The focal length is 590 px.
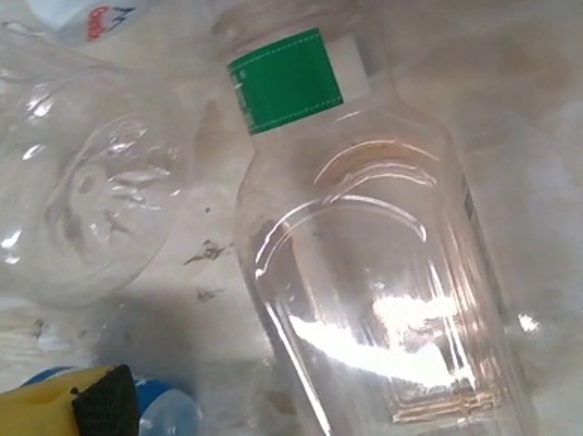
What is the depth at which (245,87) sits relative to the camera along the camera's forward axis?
0.14m

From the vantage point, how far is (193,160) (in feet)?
0.66

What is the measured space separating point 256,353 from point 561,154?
0.12 m

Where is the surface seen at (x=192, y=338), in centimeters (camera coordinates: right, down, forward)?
(-3.5, 4.3, 22.2)

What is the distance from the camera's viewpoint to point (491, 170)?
0.17 metres

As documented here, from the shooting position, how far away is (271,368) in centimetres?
21.6

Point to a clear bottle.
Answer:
(372, 302)

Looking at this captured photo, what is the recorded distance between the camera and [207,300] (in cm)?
21.6

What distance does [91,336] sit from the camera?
0.771 feet

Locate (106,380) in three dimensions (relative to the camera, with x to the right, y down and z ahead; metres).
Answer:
(-0.027, 0.024, 0.091)

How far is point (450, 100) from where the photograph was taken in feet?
0.56

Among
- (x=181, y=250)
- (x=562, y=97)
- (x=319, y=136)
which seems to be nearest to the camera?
(x=319, y=136)

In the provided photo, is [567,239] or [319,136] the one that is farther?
[567,239]

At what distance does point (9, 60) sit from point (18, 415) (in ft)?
0.53

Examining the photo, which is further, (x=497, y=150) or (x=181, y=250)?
(x=181, y=250)

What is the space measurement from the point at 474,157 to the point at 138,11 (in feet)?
0.36

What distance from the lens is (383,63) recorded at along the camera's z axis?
174 millimetres

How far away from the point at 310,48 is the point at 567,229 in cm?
9.8
